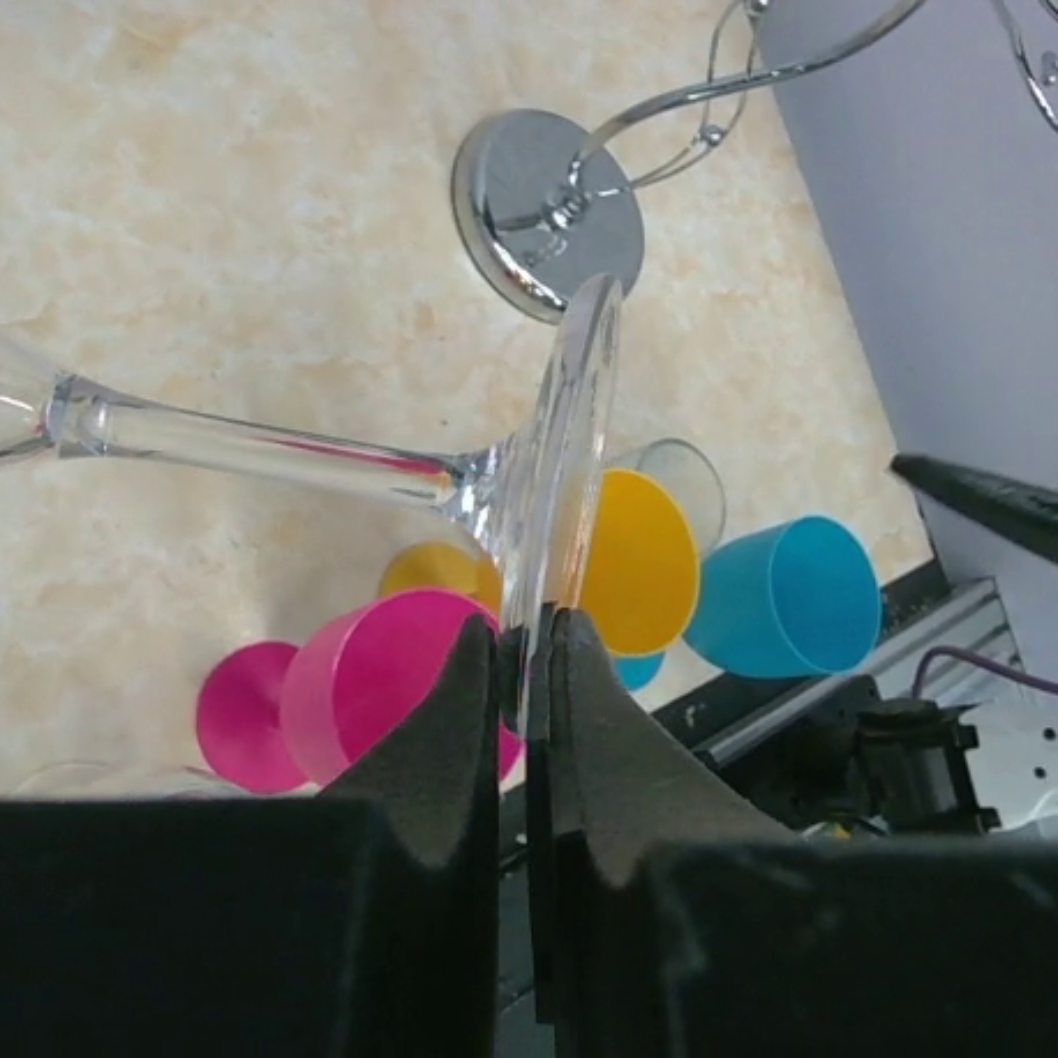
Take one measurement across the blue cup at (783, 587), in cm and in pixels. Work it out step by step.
True span ≈ 7.9 cm
Edges: (783, 525), (783, 675)
Apparent span = 675 − 525 = 150 px
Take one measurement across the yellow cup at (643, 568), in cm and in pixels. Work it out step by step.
True span ≈ 7.9 cm
Edges: (627, 654), (660, 486)
Apparent span = √((660 − 627)² + (654 − 486)²) = 171 px
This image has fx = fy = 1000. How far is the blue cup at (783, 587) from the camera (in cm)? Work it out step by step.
Distance from the camera = focal length × true span / apparent span = 1000 × 7.9 / 150 = 52.7 cm
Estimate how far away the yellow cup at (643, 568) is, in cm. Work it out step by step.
Distance from the camera = focal length × true span / apparent span = 1000 × 7.9 / 171 = 46.2 cm
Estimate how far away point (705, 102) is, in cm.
80.1
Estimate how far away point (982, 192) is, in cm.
81.7
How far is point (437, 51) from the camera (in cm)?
65.3
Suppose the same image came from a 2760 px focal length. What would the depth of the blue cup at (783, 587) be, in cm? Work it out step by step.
Distance from the camera = focal length × true span / apparent span = 2760 × 7.9 / 150 = 145.4 cm
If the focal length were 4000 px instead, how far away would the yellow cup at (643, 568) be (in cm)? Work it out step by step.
Distance from the camera = focal length × true span / apparent span = 4000 × 7.9 / 171 = 184.8 cm
